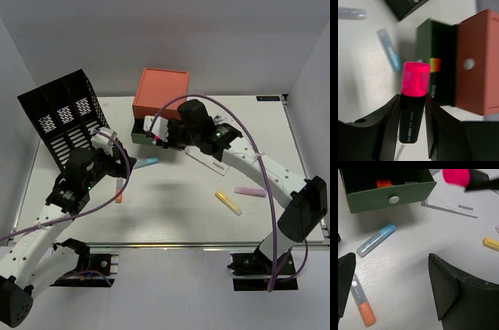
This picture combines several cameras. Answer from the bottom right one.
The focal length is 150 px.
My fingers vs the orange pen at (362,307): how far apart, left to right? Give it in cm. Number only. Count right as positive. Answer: -6.4
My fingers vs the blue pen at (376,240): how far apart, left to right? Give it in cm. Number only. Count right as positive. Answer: -4.5
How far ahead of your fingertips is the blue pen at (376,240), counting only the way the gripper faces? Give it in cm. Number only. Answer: 15.3
